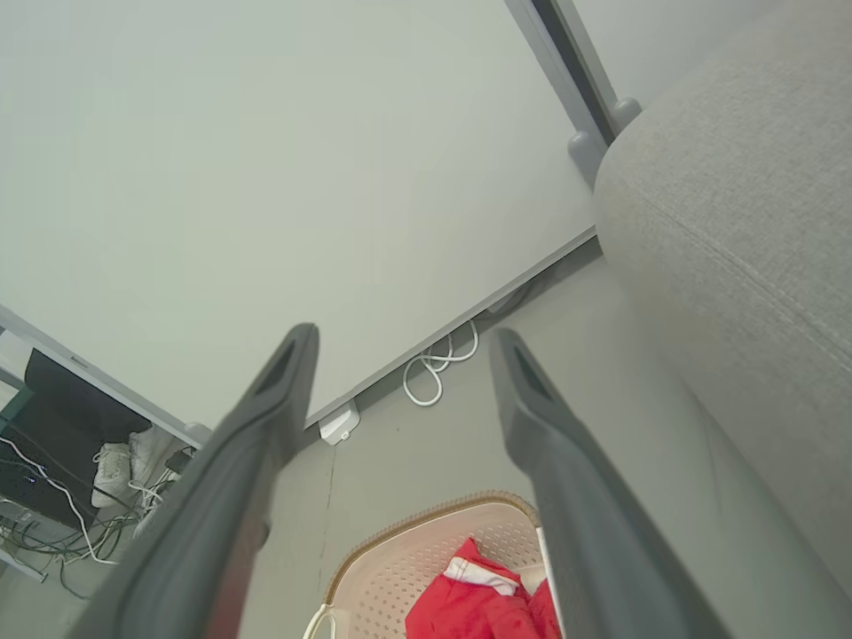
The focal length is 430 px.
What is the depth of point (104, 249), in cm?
71.6
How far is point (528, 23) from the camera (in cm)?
58.9
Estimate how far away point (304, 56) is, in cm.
58.9
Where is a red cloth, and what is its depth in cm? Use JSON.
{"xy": [460, 611], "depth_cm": 44.4}
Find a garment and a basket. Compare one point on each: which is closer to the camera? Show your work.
Garment: pixel (81, 402), depth ≈ 150.7 cm
Basket: pixel (381, 579), depth ≈ 54.3 cm
Compare the depths: 54.3 < 150.7
Closer to the camera: basket
